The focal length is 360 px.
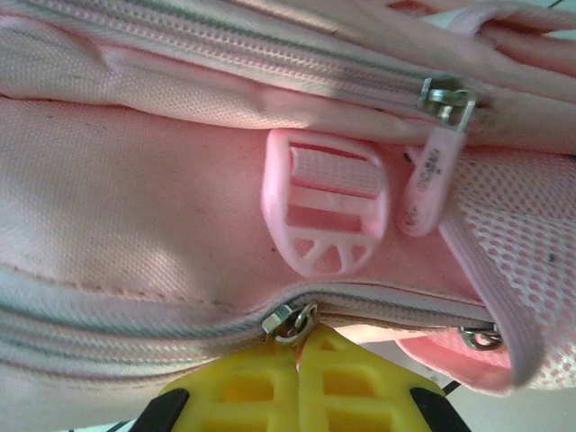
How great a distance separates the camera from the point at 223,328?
0.082 metres

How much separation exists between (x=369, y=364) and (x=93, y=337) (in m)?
0.059

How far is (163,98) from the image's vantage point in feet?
0.280

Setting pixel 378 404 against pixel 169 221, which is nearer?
pixel 378 404

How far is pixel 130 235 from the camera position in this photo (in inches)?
3.19

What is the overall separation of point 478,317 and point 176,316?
7.8cm

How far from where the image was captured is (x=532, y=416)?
0.606 feet

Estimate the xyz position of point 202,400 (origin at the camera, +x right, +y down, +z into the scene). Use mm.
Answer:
(-14, 31, 60)

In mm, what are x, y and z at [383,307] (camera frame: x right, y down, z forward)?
(26, 23, 94)

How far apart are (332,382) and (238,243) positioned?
0.129 ft

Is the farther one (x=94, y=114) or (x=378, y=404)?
(x=94, y=114)

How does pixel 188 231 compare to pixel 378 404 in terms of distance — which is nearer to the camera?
pixel 378 404

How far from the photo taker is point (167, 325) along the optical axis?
79 millimetres

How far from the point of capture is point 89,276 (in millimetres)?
76

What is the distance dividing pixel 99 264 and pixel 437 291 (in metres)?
0.085

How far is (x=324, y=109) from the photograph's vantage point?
92mm

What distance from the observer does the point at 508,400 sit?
191 mm

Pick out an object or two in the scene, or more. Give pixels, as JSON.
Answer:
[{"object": "metal zipper slider", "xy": [288, 322]}]
